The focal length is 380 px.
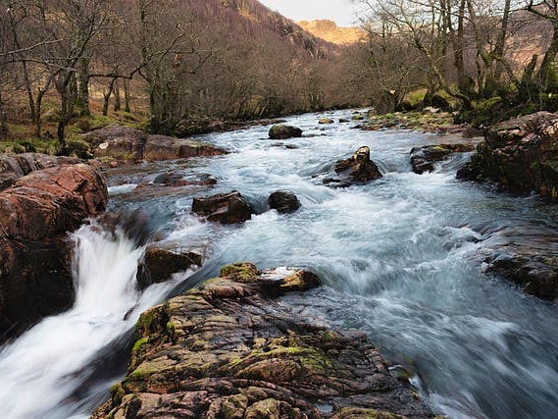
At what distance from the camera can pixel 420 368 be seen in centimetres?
338

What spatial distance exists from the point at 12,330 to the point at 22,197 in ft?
6.63

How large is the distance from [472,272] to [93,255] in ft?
20.0

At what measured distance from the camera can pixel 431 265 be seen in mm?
5675

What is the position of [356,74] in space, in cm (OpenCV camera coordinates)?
(703, -1226, 3405)

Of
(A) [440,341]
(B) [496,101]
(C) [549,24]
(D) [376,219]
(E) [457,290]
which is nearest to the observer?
(A) [440,341]

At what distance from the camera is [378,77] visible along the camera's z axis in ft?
100

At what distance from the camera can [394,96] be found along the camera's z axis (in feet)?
92.0

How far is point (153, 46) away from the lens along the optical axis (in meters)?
21.0

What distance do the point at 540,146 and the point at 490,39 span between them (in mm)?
10568

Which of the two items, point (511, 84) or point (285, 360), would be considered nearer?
point (285, 360)

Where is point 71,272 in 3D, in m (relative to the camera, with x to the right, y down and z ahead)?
(-3.32, 1.00, 6.17)

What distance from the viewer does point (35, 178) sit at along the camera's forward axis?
23.0 ft

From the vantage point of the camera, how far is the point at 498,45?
1459 cm

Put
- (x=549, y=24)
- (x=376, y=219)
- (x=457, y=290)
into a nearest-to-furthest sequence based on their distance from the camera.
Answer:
(x=457, y=290) → (x=376, y=219) → (x=549, y=24)

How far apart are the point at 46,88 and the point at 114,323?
540 inches

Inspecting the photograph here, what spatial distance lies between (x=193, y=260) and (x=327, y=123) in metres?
23.3

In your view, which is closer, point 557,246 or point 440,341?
point 440,341

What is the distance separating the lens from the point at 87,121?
2136 cm

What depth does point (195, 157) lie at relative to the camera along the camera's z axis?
51.9ft

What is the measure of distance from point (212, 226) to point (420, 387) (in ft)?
17.3

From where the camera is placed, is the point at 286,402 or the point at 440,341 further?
the point at 440,341

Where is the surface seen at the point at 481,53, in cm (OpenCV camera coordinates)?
(867, -669, 1593)
